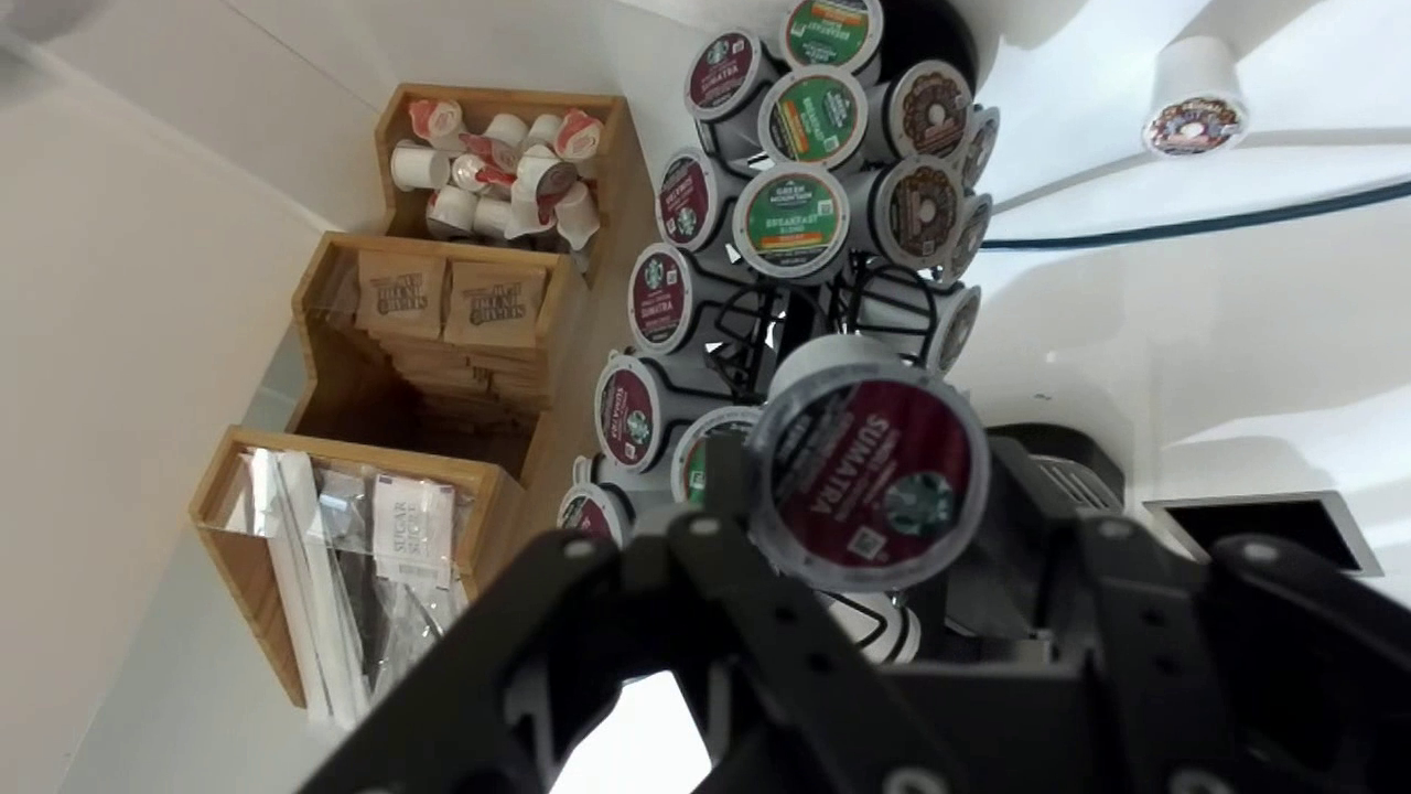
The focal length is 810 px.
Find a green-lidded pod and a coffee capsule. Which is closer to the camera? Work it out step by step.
Green-lidded pod: pixel (789, 222), depth ≈ 34.6 cm
Coffee capsule: pixel (871, 480), depth ≈ 15.5 cm
Depths: 15.5 < 34.6
Closer: coffee capsule
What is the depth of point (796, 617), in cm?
9.5
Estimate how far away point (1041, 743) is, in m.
0.09
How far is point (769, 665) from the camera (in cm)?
8.7
